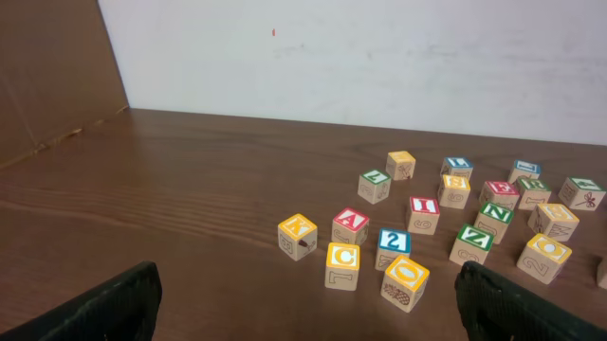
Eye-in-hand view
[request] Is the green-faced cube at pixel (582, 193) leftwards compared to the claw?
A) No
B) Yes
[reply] A
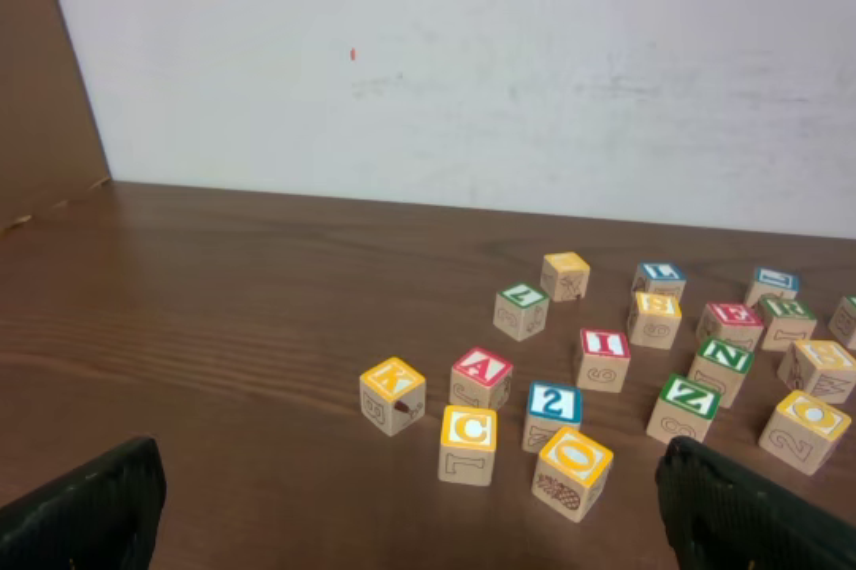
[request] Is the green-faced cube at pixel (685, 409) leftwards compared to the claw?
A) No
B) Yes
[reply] A
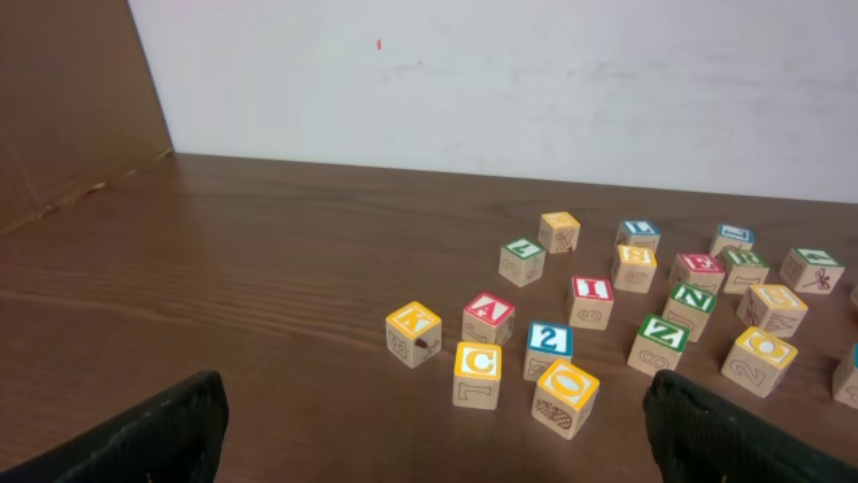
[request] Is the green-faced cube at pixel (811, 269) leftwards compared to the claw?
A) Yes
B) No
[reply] B
